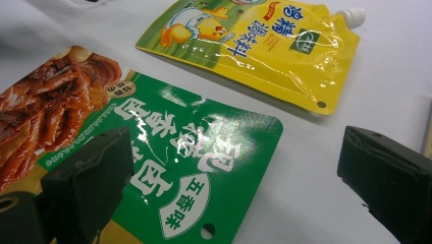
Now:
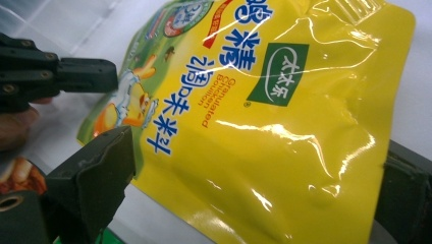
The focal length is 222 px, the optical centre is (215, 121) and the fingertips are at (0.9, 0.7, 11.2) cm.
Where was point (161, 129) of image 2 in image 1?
[239, 45]
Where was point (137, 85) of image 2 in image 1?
[211, 19]
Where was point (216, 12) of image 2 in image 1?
[271, 4]
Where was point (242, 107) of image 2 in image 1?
[287, 50]
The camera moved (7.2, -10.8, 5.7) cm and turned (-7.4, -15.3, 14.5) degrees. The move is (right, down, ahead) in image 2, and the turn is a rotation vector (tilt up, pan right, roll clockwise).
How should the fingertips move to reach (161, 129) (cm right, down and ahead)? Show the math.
In image 1: (239, 45)
Lens distortion: small
Without the rotation = (239, 45) rotated by (7.4, 15.3, -14.5) degrees = (278, -6)
Disparity in y = -6 − 129 = -135 px
Pixels from centre = -6 − 121 = -127 px
Depth = (focal length × move down − pixels from centre × move ahead) ÷ disparity = (222 × (-10.8) − (-127) × 5.7) ÷ (-135) = (-2397.6 − (-723.9)) ÷ (-135) = -1673.7 ÷ (-135) = 12.4 cm
Right of the camera = (x − centre x) × depth ÷ focal length = (161 − 215) × 12.4 ÷ 222 = -3.0 cm
Down from the camera = (y − centre y) × depth ÷ focal length = (129 − 121) × 12.4 ÷ 222 = 0.4 cm
From the fingertips = (right, down, depth) − fingertips = (-3.0, 0.4, 12.4) − (0.9, 0.7, 11.2) = (-3.9, -0.3, 1.2) cm
Between the fingers? maybe
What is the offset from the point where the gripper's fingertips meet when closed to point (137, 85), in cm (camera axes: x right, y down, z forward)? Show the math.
In image 1: (211, 19)
Lens distortion: small
Without the rotation = (211, 19) rotated by (7.4, 15.3, -14.5) degrees = (241, -23)
Disparity in y = -23 − 85 = -108 px
Pixels from centre = -23 − 121 = -144 px
Depth = (focal length × move down − pixels from centre × move ahead) ÷ disparity = (222 × (-10.8) − (-144) × 5.7) ÷ (-108) = (-2397.6 − (-820.8)) ÷ (-108) = -1576.8 ÷ (-108) = 14.6 cm
Right of the camera = (x − centre x) × depth ÷ focal length = (137 − 215) × 14.6 ÷ 222 = -5.1 cm
Down from the camera = (y − centre y) × depth ÷ focal length = (85 − 121) × 14.6 ÷ 222 = -2.4 cm
From the fingertips = (right, down, depth) − fingertips = (-5.1, -2.4, 14.6) − (0.9, 0.7, 11.2) = (-6.0, -3.1, 3.4) cm
Between the fingers? no
